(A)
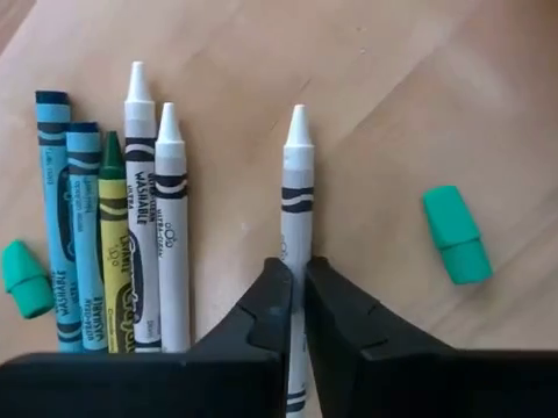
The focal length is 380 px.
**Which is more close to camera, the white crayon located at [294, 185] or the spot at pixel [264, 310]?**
the spot at pixel [264, 310]

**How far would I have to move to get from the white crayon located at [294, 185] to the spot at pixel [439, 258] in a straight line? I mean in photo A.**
approx. 1.7 inches

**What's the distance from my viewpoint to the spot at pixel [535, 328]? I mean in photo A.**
approx. 4.0 inches

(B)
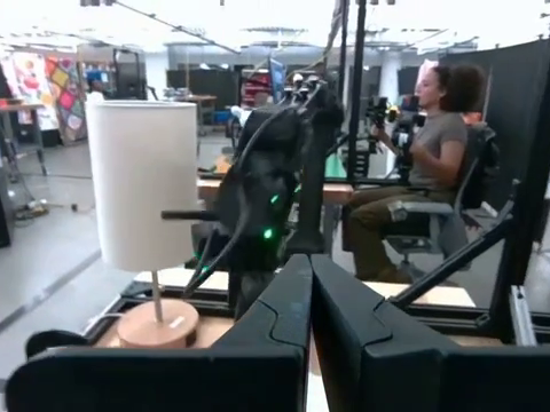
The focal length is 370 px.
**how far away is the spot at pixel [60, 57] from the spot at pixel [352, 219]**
approx. 209.5 inches

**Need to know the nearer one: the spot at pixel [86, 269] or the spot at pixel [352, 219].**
the spot at pixel [352, 219]

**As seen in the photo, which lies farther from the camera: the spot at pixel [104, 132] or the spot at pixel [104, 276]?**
the spot at pixel [104, 276]

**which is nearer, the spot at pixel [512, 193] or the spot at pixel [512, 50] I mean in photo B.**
the spot at pixel [512, 193]

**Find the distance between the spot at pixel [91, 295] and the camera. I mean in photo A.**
approx. 4.1 inches

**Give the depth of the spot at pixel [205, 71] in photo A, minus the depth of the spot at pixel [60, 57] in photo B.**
-202.1 inches

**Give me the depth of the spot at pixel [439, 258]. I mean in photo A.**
approx. 4.0 inches

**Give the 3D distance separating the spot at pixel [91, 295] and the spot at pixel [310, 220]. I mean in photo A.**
approx. 2.6 inches

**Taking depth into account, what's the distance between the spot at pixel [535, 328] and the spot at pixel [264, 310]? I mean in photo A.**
approx. 3.1 inches

